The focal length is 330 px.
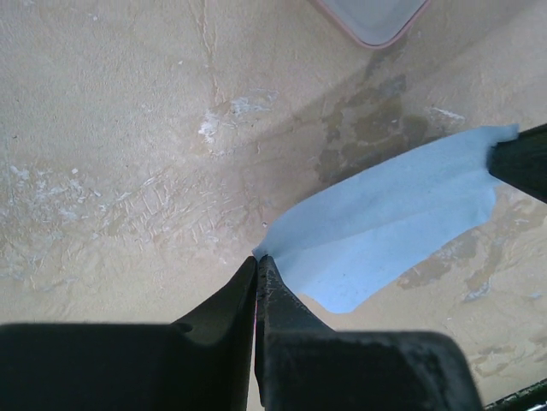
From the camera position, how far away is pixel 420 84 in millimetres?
176

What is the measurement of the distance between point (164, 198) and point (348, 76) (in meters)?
0.121

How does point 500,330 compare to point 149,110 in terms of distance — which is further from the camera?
point 500,330

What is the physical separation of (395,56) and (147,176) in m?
0.147

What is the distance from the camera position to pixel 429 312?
25.0 cm

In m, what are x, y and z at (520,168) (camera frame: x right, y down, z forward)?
(0.087, -0.014, 0.119)

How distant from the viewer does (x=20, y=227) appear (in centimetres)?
19.3

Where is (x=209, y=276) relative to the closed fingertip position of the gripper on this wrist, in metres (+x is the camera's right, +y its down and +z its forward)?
(-0.037, 0.020, 0.071)

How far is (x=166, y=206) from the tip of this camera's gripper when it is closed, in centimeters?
7.8

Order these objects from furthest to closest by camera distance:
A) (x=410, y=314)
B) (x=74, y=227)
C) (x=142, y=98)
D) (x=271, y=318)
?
(x=410, y=314) > (x=74, y=227) > (x=142, y=98) > (x=271, y=318)

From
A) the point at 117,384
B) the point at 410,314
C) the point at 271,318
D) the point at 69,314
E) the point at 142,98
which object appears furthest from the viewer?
the point at 410,314

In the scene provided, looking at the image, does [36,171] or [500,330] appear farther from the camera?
[500,330]

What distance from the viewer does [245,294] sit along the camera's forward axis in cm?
9.7

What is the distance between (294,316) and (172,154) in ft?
0.427

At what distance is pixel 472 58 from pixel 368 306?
0.169 metres

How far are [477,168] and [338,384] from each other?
13.1 centimetres

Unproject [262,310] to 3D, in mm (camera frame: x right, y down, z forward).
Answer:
(-4, 27, 87)

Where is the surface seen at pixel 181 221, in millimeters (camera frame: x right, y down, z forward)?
(-58, 8, 200)

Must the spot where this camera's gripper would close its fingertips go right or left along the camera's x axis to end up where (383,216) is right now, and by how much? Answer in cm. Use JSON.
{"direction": "right", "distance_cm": 5.5}

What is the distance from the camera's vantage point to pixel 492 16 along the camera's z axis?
0.542 ft

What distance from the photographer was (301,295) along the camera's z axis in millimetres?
229

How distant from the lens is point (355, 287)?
0.737 feet

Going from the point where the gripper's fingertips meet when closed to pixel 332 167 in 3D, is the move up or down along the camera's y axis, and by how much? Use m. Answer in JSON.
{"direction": "up", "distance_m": 0.049}

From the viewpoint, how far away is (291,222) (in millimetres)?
150

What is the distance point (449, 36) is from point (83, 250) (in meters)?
0.238

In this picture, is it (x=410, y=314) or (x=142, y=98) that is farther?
(x=410, y=314)

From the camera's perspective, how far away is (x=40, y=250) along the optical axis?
0.657 feet
